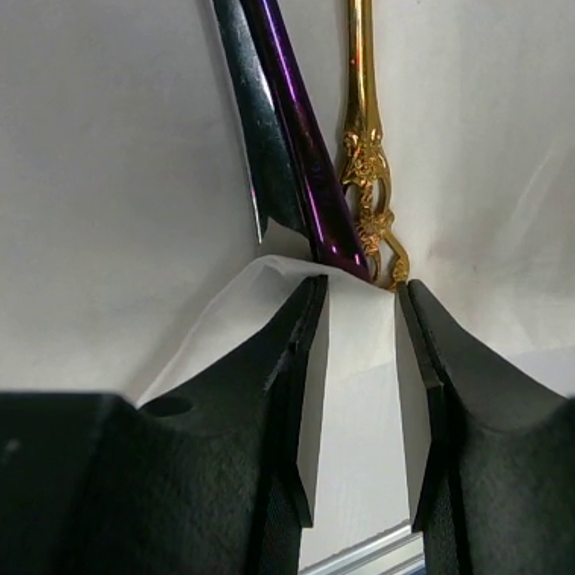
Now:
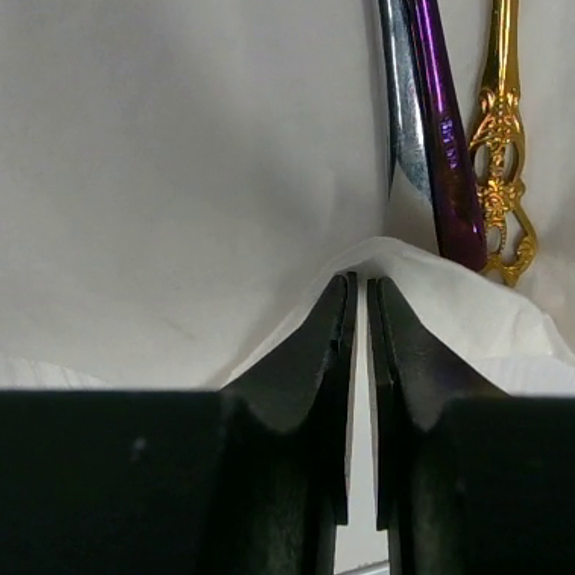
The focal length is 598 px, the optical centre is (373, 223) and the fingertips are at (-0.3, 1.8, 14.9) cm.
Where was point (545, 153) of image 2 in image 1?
[409, 184]
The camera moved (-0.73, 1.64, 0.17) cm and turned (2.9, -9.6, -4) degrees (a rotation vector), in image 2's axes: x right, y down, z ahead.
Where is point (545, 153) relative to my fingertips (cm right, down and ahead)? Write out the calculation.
Match in image 1: (409, 184)
Lens distortion: small
Corrected for the turn = (409, 184) rotated by (-2.9, 9.6, 4) degrees = (513, 220)
Disparity in y = 220 − 153 = 67 px
Pixels from centre = 220 − 223 = -3 px
Depth = (focal length × move down − pixels from centre × move ahead) ÷ disparity = (598 × 1.64 − (-3) × 0.17) ÷ 67 = (980.72 − (-0.51)) ÷ 67 = 981.23 ÷ 67 = 14.6 cm
Right of the camera = (x − centre x) × depth ÷ focal length = (545 − 373) × 14.6 ÷ 598 = 4.2 cm
Down from the camera = (y − centre y) × depth ÷ focal length = (153 − 223) × 14.6 ÷ 598 = -1.7 cm
From the fingertips = (right, down, depth) − fingertips = (4.2, -1.7, 14.6) − (-0.3, 1.8, 14.9) = (4.5, -3.5, -0.3) cm
Between the fingers? no
